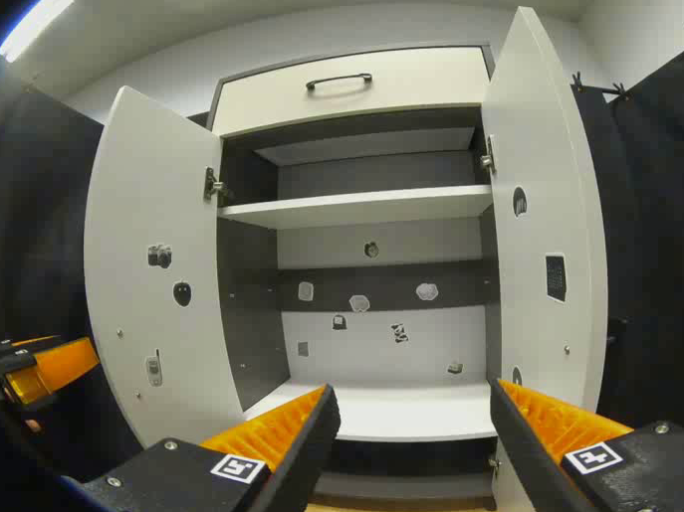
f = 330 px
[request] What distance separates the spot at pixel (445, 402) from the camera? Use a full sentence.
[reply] The distance between the camera and the spot at pixel (445, 402) comes out to 22.1 in.
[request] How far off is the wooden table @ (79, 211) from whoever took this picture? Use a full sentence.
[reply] I can't tell, because I don't see any wooden table.
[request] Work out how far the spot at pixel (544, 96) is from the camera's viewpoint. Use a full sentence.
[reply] From the viewpoint of this photo, the spot at pixel (544, 96) is 7.2 in away.
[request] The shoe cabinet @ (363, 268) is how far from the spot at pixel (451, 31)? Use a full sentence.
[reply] The vector from the spot at pixel (451, 31) to the shoe cabinet @ (363, 268) has a length of 66.6 in.
